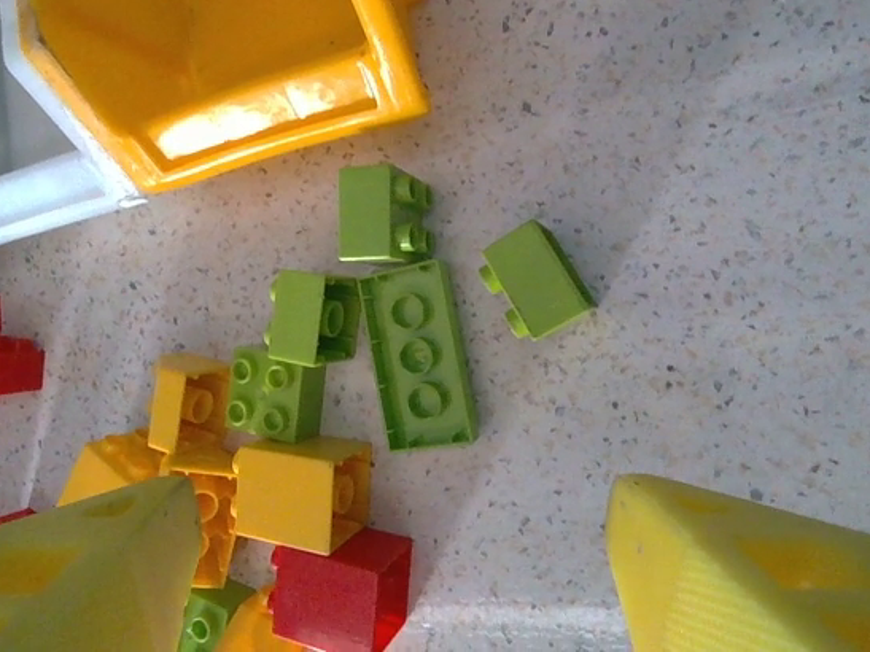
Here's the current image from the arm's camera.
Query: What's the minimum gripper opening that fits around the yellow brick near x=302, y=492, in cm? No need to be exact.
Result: 5 cm
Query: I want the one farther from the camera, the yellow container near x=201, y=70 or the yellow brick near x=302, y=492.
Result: The yellow container
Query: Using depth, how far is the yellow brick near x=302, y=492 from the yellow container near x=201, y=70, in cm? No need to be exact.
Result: 18 cm
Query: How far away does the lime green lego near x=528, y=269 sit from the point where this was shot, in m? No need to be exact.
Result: 0.18 m
